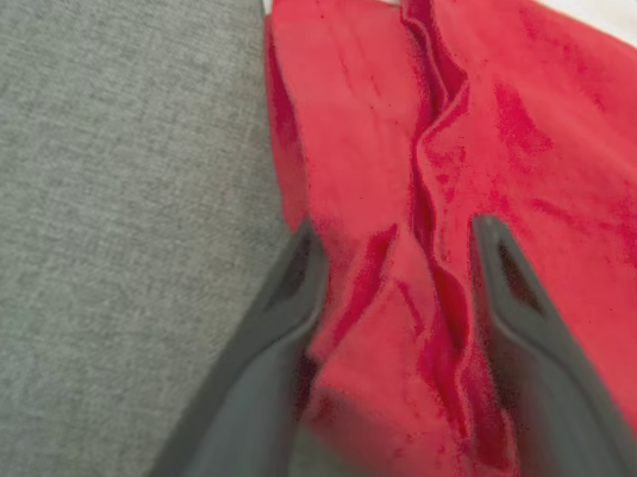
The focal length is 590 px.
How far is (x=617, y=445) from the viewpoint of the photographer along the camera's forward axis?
0.064 meters

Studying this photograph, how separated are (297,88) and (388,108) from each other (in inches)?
0.81

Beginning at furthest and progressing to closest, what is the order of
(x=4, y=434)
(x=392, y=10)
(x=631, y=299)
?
(x=392, y=10)
(x=631, y=299)
(x=4, y=434)

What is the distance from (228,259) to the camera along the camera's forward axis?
0.120 metres

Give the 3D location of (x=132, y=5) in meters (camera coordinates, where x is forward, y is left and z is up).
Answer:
(0.138, 0.044, 0.055)

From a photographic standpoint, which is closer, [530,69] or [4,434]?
[4,434]

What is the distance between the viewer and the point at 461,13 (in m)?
0.149

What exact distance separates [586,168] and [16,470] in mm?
130

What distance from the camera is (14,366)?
0.105 m

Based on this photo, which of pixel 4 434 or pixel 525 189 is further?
pixel 525 189

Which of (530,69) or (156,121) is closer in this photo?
(156,121)

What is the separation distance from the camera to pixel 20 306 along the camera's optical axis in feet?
0.356

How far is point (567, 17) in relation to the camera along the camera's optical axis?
15.8 cm

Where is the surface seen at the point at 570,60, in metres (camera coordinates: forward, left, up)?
(0.153, -0.071, 0.050)

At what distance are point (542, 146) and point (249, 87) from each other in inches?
2.83

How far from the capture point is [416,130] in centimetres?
12.4

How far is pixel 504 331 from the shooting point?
8.0 cm

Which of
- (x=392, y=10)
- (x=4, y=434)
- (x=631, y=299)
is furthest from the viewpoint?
(x=392, y=10)

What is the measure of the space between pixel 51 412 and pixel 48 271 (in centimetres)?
2.5

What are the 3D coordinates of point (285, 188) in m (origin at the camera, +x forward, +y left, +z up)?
(0.125, 0.007, 0.011)

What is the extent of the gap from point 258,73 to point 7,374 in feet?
0.267

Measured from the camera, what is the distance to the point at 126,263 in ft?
0.378

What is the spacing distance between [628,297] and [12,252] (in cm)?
12.6
